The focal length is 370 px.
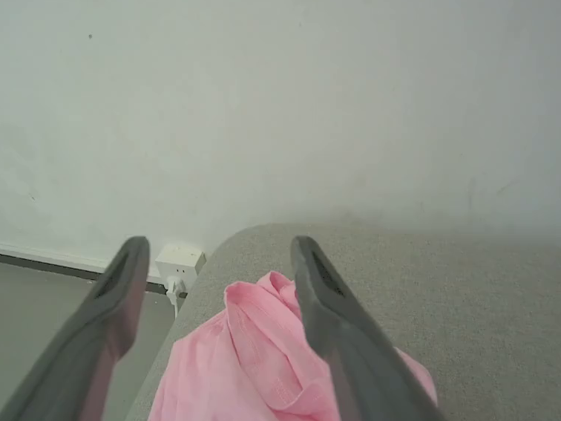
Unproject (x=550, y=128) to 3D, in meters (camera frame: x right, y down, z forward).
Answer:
(0.267, -0.082, 0.388)

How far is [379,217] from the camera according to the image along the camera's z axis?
517 millimetres

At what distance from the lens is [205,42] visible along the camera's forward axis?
0.398 metres

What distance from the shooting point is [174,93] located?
451mm

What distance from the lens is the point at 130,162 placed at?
1.831ft

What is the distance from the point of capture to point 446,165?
0.439 m

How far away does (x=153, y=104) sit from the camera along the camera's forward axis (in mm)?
469

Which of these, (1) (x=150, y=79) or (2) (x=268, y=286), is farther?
(1) (x=150, y=79)

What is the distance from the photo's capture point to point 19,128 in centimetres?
55.9

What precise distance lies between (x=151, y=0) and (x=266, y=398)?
0.402 m

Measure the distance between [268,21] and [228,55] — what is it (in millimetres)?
61

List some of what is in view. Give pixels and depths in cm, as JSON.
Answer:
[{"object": "white wall socket", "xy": [179, 263], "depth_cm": 68.2}, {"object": "garment", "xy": [251, 390], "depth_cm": 23.6}]

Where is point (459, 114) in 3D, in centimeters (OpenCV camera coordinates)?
(18.3, -9.9, 39.6)

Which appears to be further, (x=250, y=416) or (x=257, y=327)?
(x=257, y=327)

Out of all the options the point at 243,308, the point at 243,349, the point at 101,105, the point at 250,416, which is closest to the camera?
the point at 250,416

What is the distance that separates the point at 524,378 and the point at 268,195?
34.8 cm

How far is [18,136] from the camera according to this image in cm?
56.9

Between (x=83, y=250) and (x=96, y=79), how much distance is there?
1.478 feet
